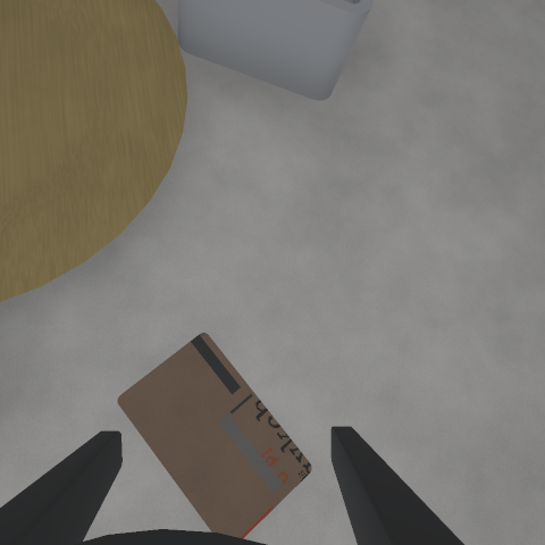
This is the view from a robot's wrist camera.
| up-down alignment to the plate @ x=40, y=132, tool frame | up by 0.12 m |
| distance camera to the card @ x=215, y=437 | 0.22 m |
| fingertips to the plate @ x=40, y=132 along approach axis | 0.12 m |
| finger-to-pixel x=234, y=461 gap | 0.09 m |
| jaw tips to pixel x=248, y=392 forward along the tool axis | 0.09 m |
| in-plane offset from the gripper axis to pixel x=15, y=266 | left by 0.11 m and up by 0.05 m |
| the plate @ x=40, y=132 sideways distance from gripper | left by 0.11 m |
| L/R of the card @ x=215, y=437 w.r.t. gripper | left |
